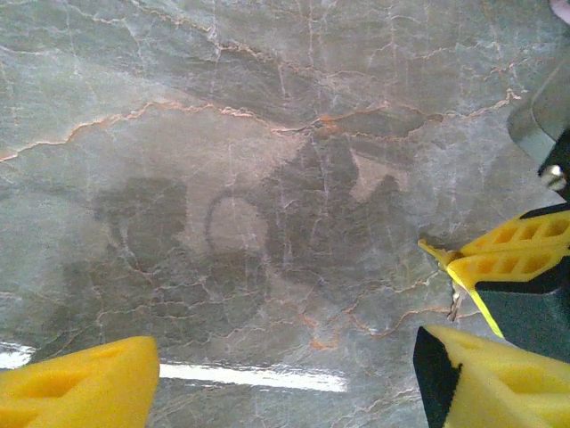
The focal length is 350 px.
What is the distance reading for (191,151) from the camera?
14.0 centimetres

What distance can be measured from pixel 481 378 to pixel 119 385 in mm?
73

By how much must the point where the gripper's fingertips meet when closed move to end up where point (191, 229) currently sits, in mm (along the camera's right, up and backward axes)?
(-37, 29, -47)

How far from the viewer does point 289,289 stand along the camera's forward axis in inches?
6.16

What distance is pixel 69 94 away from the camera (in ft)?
0.410

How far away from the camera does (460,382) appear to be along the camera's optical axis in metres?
0.071

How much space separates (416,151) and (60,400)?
0.571ft

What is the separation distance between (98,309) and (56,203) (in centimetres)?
4.1

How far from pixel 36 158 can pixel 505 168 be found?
0.763 feet

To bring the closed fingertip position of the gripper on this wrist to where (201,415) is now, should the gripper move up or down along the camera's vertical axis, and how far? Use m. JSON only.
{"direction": "down", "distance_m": 0.048}

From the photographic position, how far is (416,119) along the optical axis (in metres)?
0.180

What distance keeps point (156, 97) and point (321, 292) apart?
10.9 cm

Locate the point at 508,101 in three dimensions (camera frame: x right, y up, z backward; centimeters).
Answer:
(13.3, 6.7, -20.4)

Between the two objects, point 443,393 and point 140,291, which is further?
point 140,291

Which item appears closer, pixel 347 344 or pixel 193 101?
pixel 193 101

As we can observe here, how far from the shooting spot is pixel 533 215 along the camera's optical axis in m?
0.157

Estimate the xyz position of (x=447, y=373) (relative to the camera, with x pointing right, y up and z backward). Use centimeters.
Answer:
(3.7, -3.5, -7.6)

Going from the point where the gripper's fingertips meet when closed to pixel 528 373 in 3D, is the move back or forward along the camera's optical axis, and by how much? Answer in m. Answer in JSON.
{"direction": "back", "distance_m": 0.023}

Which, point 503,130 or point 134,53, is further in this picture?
point 503,130

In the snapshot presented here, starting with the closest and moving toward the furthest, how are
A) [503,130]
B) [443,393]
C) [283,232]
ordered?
[443,393] → [283,232] → [503,130]

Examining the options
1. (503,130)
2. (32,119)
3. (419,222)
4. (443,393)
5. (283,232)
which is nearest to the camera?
(443,393)

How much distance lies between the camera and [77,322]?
0.417 ft

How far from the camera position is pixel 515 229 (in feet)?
0.529

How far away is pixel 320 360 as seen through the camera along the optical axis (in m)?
0.163

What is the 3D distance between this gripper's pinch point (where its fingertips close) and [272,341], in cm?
6.4

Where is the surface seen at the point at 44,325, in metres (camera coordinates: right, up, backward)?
(-0.084, -0.039, -0.123)

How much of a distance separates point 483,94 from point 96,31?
0.195 meters
